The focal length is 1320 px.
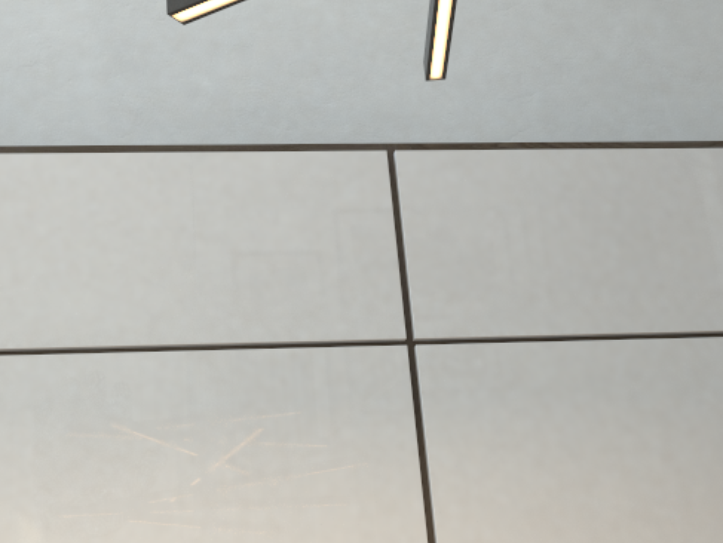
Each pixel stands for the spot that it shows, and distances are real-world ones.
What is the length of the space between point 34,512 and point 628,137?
1617 mm

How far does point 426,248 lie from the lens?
99.1 inches

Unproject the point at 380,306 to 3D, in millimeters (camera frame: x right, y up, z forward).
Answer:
(35, -64, 2460)

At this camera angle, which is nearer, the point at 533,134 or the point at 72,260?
the point at 72,260

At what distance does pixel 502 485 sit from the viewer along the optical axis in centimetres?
239

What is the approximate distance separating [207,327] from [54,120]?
74cm

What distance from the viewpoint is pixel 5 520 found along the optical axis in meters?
2.21

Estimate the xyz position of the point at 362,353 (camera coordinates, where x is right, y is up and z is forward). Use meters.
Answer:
(0.00, -0.15, 2.42)

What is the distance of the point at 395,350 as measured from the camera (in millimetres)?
2436

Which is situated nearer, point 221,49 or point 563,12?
point 221,49

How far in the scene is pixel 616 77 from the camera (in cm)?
313

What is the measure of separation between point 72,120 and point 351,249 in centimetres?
77

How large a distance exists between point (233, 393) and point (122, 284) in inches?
11.3

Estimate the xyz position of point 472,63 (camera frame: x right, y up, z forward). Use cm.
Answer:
(26, 49, 307)

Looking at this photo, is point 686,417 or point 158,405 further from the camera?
point 686,417

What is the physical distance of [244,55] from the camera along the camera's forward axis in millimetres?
2973

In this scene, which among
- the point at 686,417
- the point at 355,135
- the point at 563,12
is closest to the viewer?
the point at 686,417

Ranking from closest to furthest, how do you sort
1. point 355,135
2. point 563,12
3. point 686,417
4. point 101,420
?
point 101,420 → point 686,417 → point 355,135 → point 563,12

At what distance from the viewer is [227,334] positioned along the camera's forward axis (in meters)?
2.39

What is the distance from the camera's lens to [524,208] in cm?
258

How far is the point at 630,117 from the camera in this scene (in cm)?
310

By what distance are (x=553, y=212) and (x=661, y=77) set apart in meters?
0.74

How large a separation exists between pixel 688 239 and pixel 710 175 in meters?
0.15
